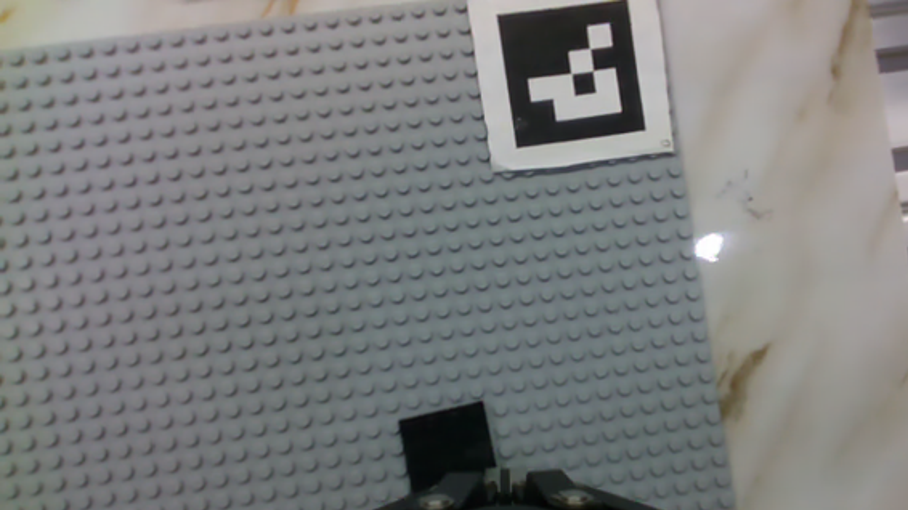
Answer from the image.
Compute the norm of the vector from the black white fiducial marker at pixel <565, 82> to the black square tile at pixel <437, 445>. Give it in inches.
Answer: 5.7 inches.
